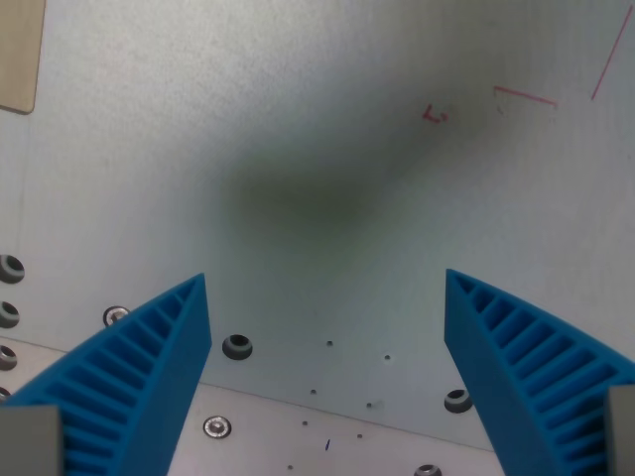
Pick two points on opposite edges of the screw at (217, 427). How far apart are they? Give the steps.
Physical size ≈ 1.8 cm
Edges: (202, 427), (231, 427)
Size in the image = 231 − 202 = 29 px
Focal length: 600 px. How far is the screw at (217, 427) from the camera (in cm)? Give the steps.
Distance = focal length × physical size ÷ size in the image = 600 × 1.8 ÷ 29 = 37.2 cm
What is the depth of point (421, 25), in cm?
29.3
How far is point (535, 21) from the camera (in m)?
0.29
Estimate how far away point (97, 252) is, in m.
0.34
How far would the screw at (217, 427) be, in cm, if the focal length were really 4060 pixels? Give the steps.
Distance = focal length × physical size ÷ size in the image = 4060 × 1.8 ÷ 29 = 252.0 cm
